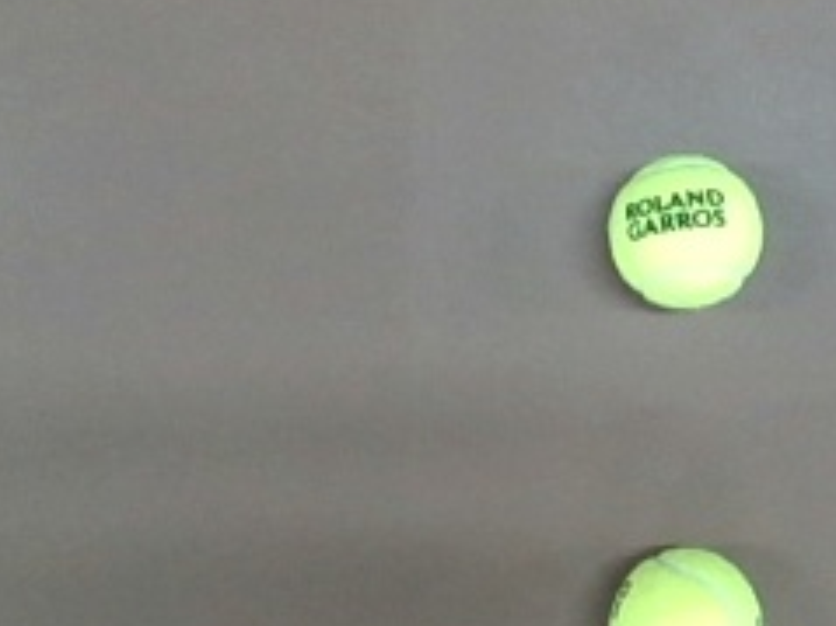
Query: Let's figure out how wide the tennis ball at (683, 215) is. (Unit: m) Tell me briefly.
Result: Measured across, the tennis ball at (683, 215) comes to 0.065 m.
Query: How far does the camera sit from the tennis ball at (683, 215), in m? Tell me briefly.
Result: The tennis ball at (683, 215) has a depth from the camera of 0.575 m.
